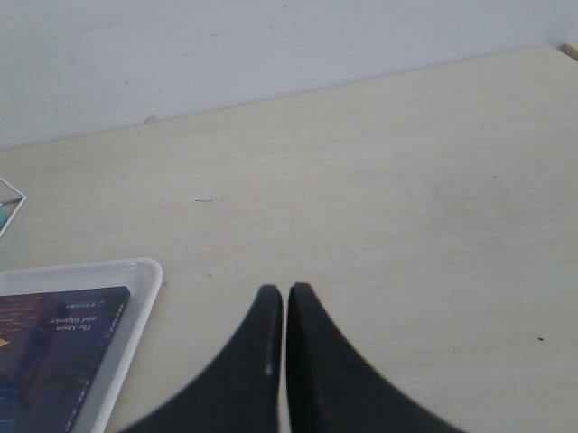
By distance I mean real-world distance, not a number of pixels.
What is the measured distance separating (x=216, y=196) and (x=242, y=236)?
8.3cm

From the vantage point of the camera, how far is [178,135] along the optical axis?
626 millimetres

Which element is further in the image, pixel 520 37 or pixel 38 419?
pixel 520 37

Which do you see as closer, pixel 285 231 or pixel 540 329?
pixel 540 329

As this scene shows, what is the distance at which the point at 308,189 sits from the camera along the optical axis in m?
0.46

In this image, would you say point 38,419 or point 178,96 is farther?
point 178,96

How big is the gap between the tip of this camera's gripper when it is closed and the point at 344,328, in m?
0.21

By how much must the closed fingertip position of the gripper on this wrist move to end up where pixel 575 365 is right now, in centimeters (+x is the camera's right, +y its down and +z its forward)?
(16.9, 6.6, 14.2)

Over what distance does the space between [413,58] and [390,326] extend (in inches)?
17.86

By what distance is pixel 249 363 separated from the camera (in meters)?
0.08

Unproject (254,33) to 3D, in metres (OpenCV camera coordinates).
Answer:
(-0.045, -0.226, 0.611)

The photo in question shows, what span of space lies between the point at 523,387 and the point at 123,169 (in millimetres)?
491

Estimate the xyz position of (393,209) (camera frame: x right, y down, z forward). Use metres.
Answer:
(0.097, 0.010, 0.407)

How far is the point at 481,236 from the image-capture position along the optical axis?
1.175 ft

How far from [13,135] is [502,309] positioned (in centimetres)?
70.1

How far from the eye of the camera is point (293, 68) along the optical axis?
2.105 ft

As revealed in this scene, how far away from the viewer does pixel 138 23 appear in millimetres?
597

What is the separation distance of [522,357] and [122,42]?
0.59 metres

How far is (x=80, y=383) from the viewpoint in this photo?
1.009ft

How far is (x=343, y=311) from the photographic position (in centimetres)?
32.6

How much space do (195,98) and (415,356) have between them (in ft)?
1.64

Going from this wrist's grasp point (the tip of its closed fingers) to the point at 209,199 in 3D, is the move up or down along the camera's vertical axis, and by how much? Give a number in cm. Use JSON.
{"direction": "up", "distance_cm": 3.1}

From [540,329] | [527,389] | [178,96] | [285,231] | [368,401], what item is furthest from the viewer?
[178,96]

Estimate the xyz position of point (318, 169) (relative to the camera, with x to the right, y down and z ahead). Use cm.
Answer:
(3.4, -3.2, 48.5)

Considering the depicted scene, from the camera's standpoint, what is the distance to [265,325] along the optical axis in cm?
9.3

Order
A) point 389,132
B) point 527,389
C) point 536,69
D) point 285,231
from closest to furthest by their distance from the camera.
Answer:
1. point 527,389
2. point 285,231
3. point 389,132
4. point 536,69

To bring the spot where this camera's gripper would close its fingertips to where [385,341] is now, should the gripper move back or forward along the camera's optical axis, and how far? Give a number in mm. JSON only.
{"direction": "forward", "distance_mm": 180}
